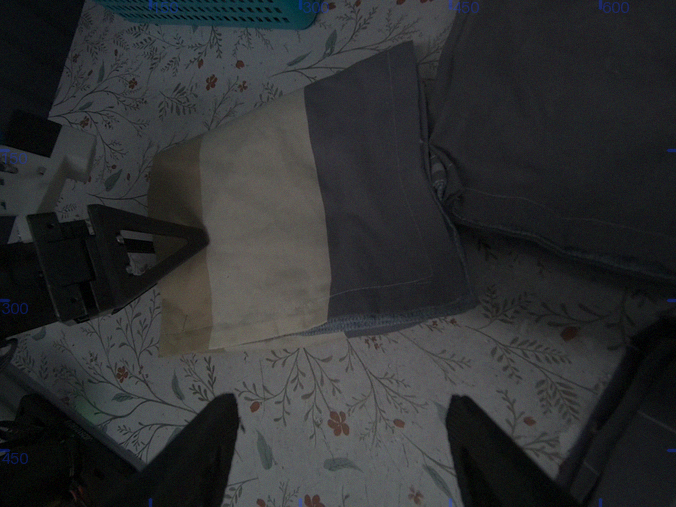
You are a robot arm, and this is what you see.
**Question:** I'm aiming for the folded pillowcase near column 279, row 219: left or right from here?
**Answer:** Left

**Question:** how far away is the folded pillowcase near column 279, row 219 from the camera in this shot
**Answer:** 23.1 centimetres

